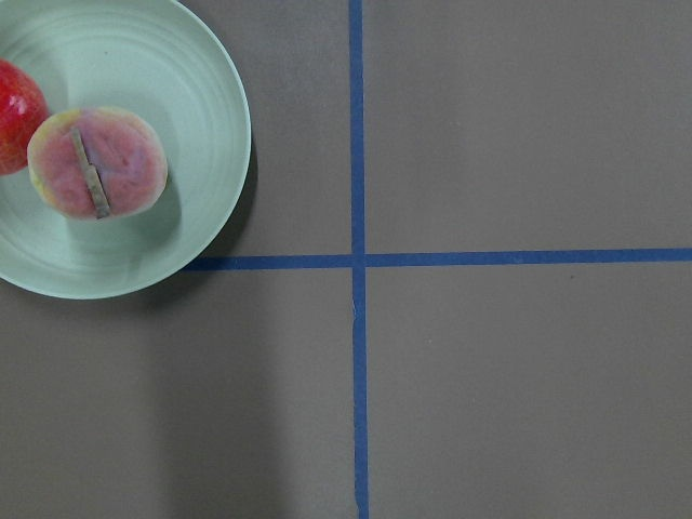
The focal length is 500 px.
How far does the spot at pixel x=189, y=55 lie from the point of view of this shot? Give it in m. Format: JSON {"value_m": 0.369}
Please tell me the depth of the spot at pixel x=563, y=444 as seen from the camera. Give it in m. Format: JSON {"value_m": 0.390}
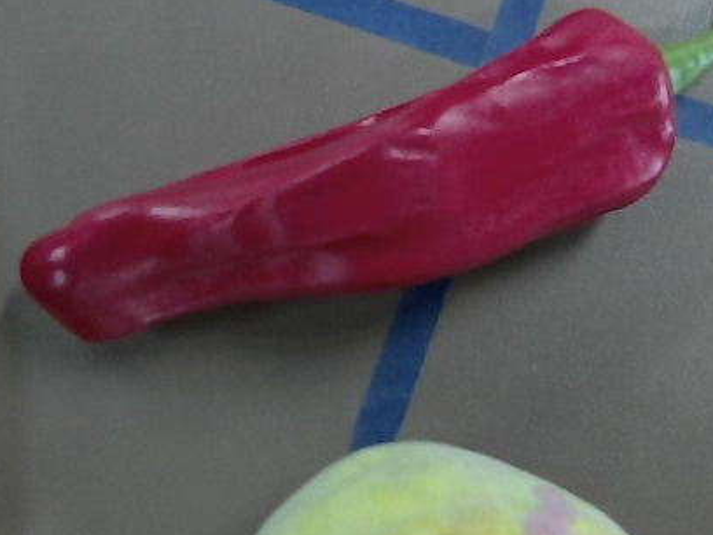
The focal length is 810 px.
How far does the spot at pixel x=236, y=476 lie from the point of view of this shot? Give it in m. Format: JSON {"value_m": 0.181}
Please tell me the depth of the spot at pixel x=628, y=275 as seen from the camera. Give it in m. Format: JSON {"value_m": 0.185}
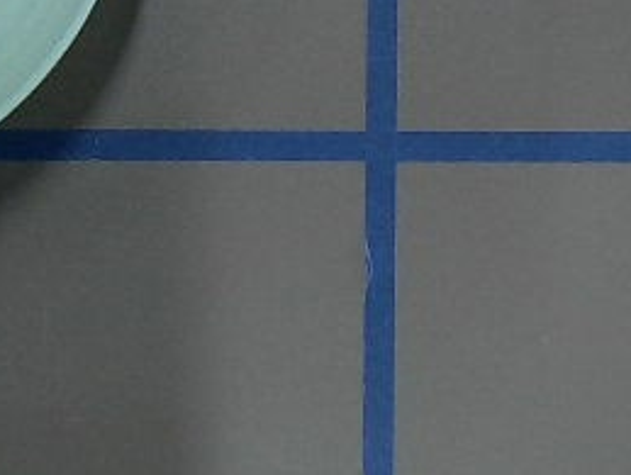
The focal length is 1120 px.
How far does the spot at pixel x=147, y=239 lie from the point of view of this shot? Give it in m. Format: JSON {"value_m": 0.372}
Please tell me the depth of the spot at pixel x=546, y=332 as seen from the camera. Give it in m. Format: JSON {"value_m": 0.372}
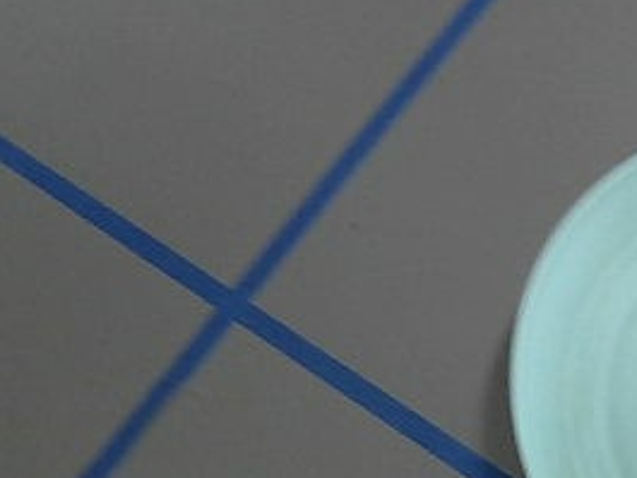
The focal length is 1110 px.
How far does the spot at pixel x=56, y=308 lie from the point of view of this shot? Give it in m. Format: JSON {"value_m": 0.479}
Please tell me the depth of the spot at pixel x=277, y=94 as seen from the camera. Give it in m. Format: JSON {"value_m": 0.506}
